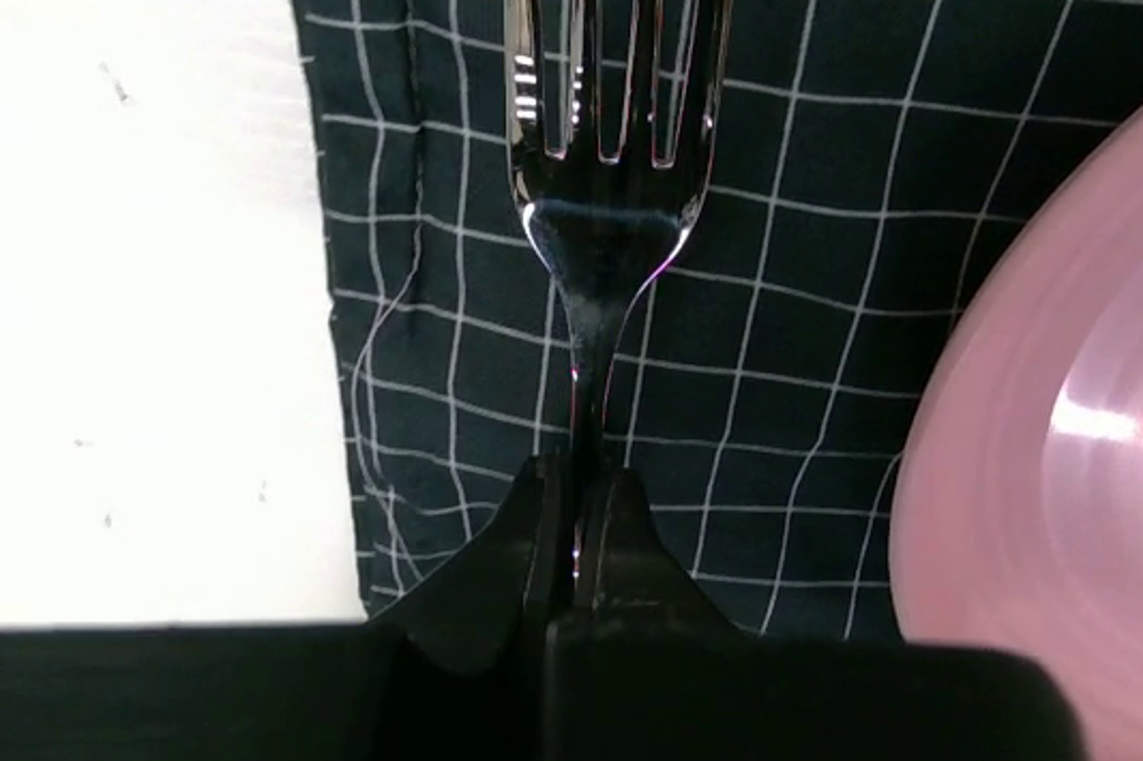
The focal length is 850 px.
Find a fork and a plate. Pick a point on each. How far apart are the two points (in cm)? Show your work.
Fork: pixel (605, 215), depth ≈ 11.0 cm
Plate: pixel (1096, 500), depth ≈ 15.6 cm
Offset in the image plane ≈ 10.1 cm
Depth offset = 15.6 − 11.0 = 4.6 cm
Distance = √(offset in the image plane² + depth offset²) = √(10.1² + 4.6²) = 11.1 cm
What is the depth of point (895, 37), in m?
0.117
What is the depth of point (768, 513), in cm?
16.7
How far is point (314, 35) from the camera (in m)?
0.134
